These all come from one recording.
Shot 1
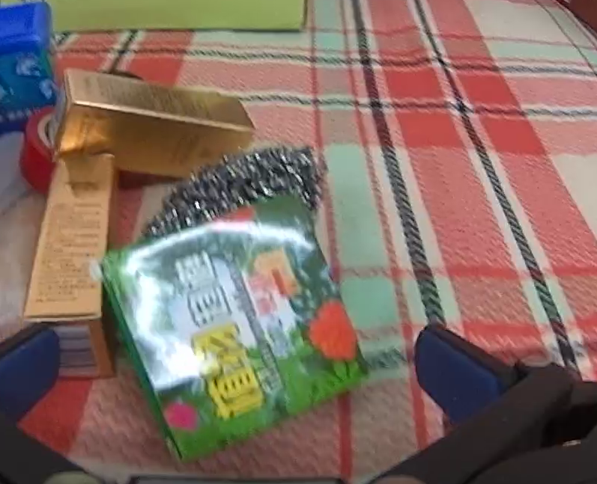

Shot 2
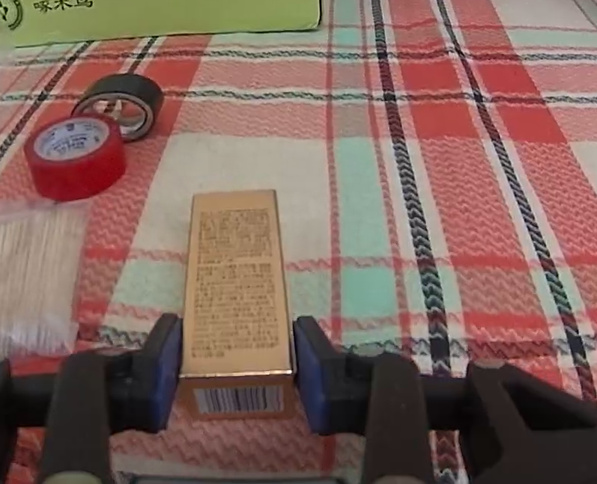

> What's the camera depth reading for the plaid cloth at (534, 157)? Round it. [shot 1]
Estimated at 27 centimeters.
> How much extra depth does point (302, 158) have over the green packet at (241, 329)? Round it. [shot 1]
It's 5 centimeters deeper.
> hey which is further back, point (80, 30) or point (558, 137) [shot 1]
Point (80, 30) is more distant.
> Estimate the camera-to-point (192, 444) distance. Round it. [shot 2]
Around 15 centimeters.
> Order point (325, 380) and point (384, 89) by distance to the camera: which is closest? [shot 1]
Point (325, 380) is closer to the camera.
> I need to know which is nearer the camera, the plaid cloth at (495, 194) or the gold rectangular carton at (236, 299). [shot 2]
Going with the gold rectangular carton.
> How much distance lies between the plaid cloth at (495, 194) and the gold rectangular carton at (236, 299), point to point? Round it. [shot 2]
Roughly 14 centimeters.
